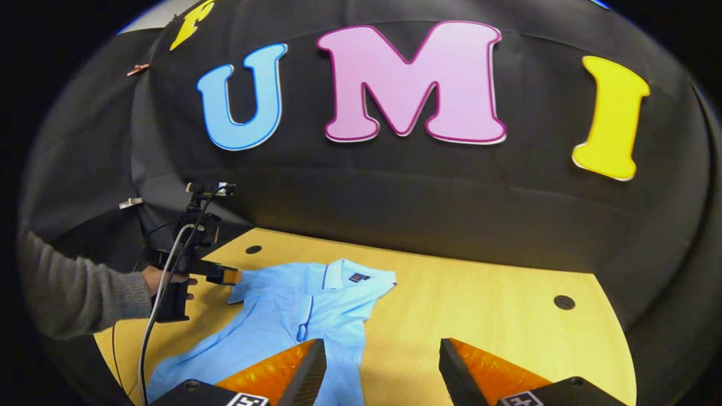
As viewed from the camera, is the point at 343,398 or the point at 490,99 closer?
the point at 343,398

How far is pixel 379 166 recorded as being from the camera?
525mm

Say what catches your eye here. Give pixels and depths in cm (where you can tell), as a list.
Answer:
- grey sleeve (80, 295)
- shirt (287, 321): 38.3 cm
- collar (349, 275): 53.6 cm

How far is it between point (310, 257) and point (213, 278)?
288mm

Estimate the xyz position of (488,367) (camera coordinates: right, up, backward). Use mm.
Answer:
(62, -90, -82)

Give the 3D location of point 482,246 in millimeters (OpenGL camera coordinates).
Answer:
(288, -112, -522)

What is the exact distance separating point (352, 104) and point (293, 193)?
31.9 centimetres

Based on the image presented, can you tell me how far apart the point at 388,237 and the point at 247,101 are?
0.538 metres

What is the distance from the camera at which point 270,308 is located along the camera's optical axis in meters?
0.431

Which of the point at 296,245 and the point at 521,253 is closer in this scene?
the point at 521,253

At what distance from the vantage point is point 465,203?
491 mm

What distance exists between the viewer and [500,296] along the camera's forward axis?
15.85 inches

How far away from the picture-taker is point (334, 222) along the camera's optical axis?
664mm

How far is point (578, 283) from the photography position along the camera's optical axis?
37.3 cm

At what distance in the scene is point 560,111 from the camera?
0.312 m

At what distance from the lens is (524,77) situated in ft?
1.032

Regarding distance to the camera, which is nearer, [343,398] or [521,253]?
[343,398]

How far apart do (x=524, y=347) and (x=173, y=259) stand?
0.591m
